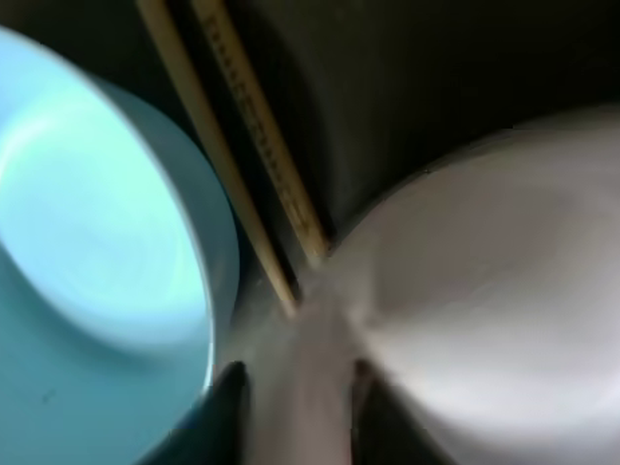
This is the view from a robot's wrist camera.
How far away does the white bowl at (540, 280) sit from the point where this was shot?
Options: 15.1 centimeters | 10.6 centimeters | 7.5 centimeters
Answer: 10.6 centimeters
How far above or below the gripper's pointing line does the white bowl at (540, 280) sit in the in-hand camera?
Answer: 1.8 centimeters up
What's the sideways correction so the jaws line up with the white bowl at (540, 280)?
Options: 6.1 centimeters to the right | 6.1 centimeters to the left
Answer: 6.1 centimeters to the right
